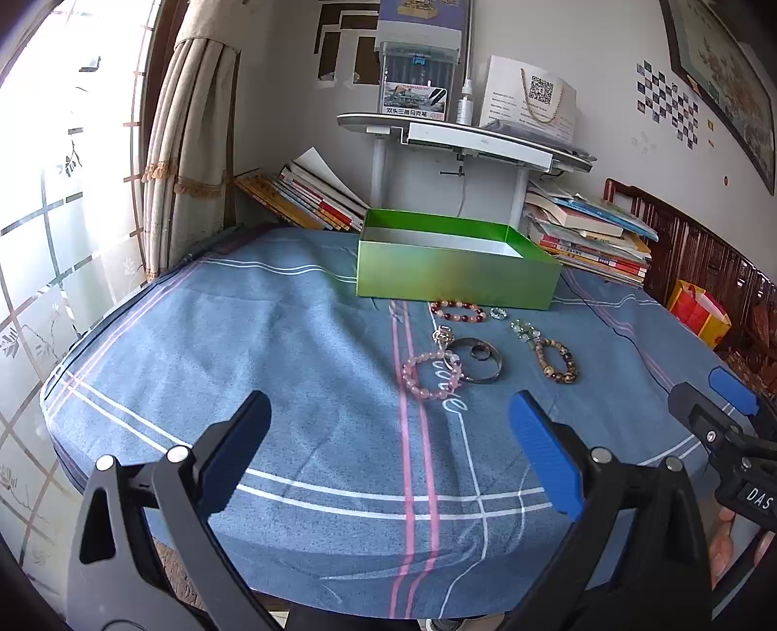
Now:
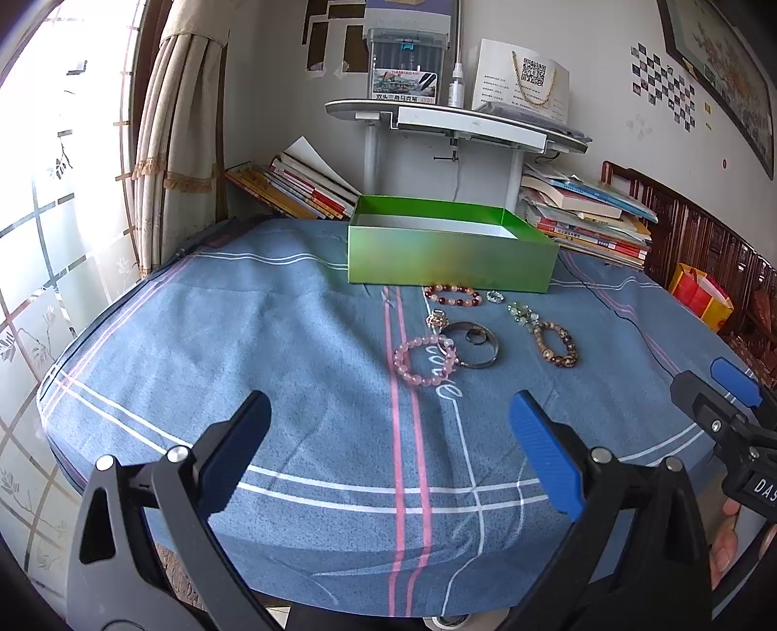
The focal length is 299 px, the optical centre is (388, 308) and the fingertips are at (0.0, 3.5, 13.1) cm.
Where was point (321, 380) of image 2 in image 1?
[332, 391]
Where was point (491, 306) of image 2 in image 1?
[495, 323]
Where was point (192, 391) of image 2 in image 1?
[203, 398]
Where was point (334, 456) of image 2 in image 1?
[346, 464]
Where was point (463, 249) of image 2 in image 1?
[468, 266]
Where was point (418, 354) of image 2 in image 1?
[425, 368]
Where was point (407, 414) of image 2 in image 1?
[415, 426]
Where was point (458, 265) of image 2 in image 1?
[463, 282]
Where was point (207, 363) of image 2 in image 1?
[218, 371]
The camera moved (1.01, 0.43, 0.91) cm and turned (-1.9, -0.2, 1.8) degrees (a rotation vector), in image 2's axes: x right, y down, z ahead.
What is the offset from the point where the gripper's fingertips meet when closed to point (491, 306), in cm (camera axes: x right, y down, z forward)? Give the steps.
Same point in image 1: (495, 323)
Lens distortion: small
Without the rotation = (495, 323) rotated by (1.9, 0.2, -1.8) degrees = (496, 310)
Disparity in x = 496 − 491 = 5 px, too small to triangulate
Depth ≈ 33.7 cm
Right of the camera ≈ 12.1 cm
Down from the camera ≈ -0.2 cm
Offset = (right, down, depth) − fingertips = (12.1, -0.2, 33.7) − (0.0, 3.5, 13.1) = (12.1, -3.7, 20.6) cm
If I closed now, would that point be between the fingertips? no
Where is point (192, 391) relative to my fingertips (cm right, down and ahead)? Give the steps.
Same point in image 1: (203, 398)
Lens distortion: too large to triangulate
Depth ≈ 19.2 cm
Right of the camera ≈ -15.5 cm
Down from the camera ≈ 6.6 cm
Offset = (right, down, depth) − fingertips = (-15.5, 6.6, 19.2) − (0.0, 3.5, 13.1) = (-15.5, 3.1, 6.1) cm
If I closed now, would that point be between the fingertips? no
